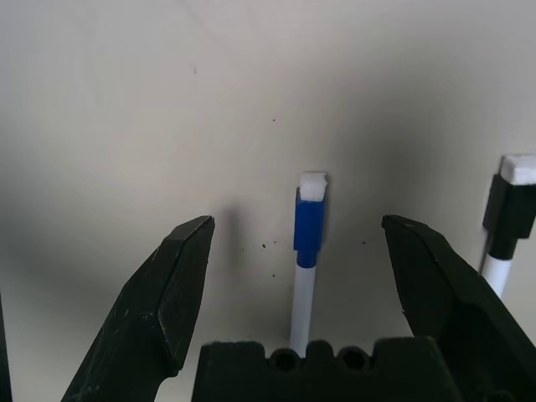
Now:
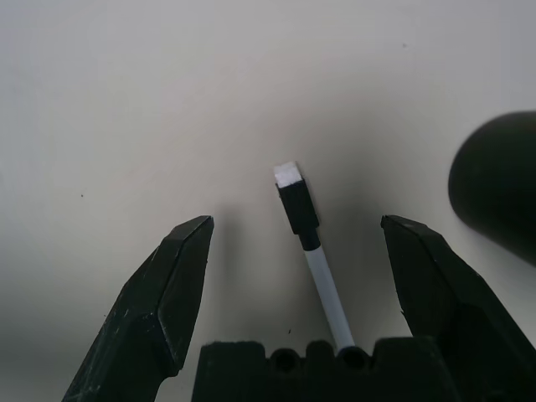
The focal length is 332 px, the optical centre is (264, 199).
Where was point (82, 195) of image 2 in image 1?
[214, 96]
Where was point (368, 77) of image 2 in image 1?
out of view
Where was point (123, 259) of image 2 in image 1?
[233, 186]
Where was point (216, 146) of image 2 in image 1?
[404, 88]
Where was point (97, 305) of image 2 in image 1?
hidden
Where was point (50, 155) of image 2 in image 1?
[195, 32]
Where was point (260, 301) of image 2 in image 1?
[363, 284]
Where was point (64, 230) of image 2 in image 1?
[180, 131]
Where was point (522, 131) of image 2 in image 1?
out of view
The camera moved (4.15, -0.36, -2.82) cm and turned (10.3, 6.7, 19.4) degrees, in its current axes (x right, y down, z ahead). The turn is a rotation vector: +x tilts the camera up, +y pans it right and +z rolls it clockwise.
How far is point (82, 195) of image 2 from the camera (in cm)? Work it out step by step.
In image 1: (214, 96)
Lens distortion: small
Without the rotation = (214, 96) rotated by (-10.3, -6.7, -19.4) degrees = (155, 184)
Disparity in x = 155 - 82 = 73 px
Pixels from centre = 155 - 264 = -109 px
Depth = (focal length * move right - pixels from centre * move ahead) / disparity = (332 * 4.15 - (-109) * (-2.82)) / 73 = (1377.8 - 307.38) / 73 = 1070.42 / 73 = 14.7 cm
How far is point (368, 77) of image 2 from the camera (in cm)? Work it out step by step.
In image 1: out of view, so can't triangulate
Estimated depth ≈ 14.1 cm
